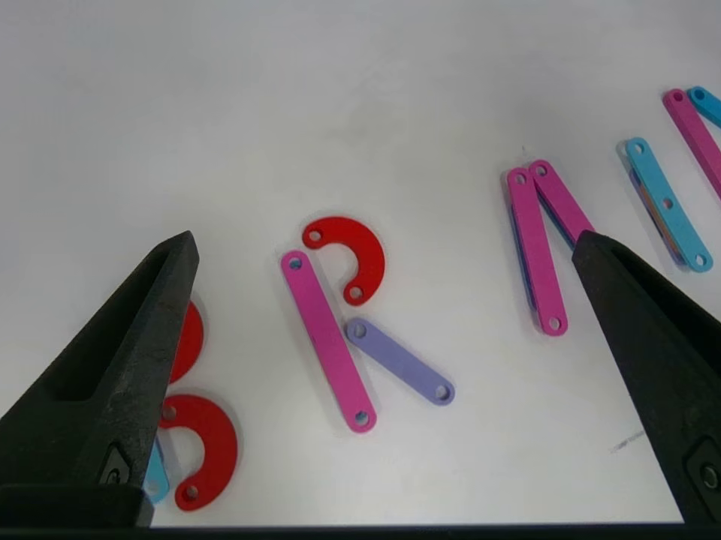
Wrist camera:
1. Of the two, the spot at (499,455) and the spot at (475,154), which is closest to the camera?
spot at (499,455)
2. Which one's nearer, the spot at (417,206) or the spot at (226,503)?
spot at (226,503)
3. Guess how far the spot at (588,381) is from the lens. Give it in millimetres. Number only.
354
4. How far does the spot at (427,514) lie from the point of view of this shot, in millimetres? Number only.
318
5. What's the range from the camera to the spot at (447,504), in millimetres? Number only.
321
